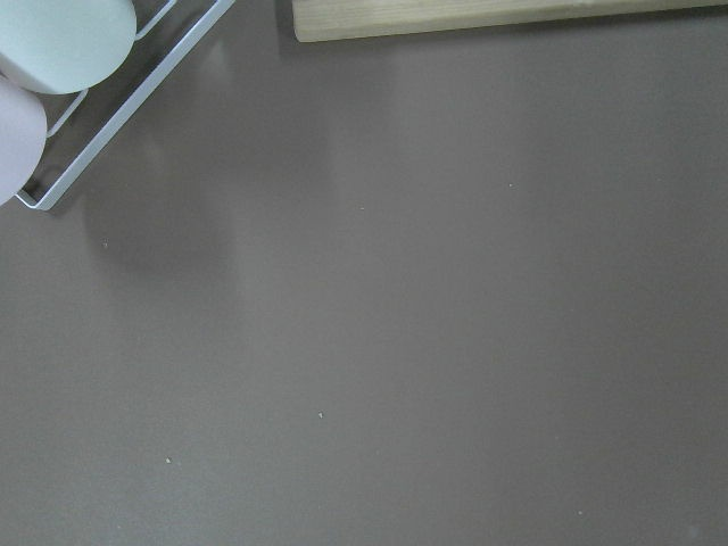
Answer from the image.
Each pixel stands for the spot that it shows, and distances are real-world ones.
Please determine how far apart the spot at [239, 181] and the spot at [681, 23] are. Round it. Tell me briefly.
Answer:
Best guess: 32 centimeters.
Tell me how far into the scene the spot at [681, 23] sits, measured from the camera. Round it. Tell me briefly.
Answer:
I'd estimate 35 centimeters.
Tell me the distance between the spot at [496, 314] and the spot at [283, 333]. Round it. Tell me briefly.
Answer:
They're about 15 centimeters apart.
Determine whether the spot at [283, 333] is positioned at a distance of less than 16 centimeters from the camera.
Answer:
No
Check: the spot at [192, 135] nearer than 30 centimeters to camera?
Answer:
No
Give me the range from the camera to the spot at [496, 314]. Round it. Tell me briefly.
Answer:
The camera is 36 centimeters from the spot at [496, 314].
